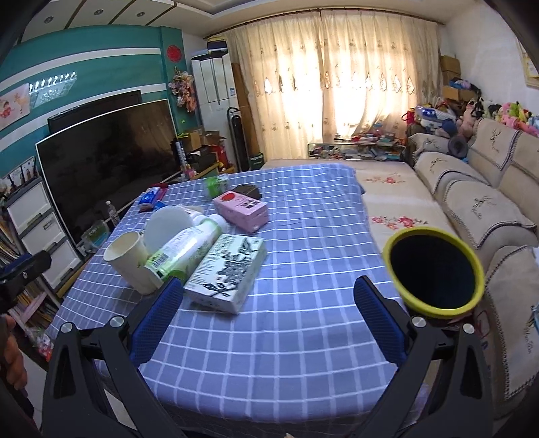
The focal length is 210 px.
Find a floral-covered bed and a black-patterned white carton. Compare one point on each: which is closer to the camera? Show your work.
Floral-covered bed: at (387, 195), depth: about 144.5 cm
Black-patterned white carton: at (229, 269), depth: about 25.9 cm
Compare the depths: 25.9 < 144.5
Closer to the camera: black-patterned white carton
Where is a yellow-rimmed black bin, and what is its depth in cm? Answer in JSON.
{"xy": [434, 269], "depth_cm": 35.5}
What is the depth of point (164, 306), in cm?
8.1
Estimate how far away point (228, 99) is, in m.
2.330
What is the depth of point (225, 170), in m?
2.411
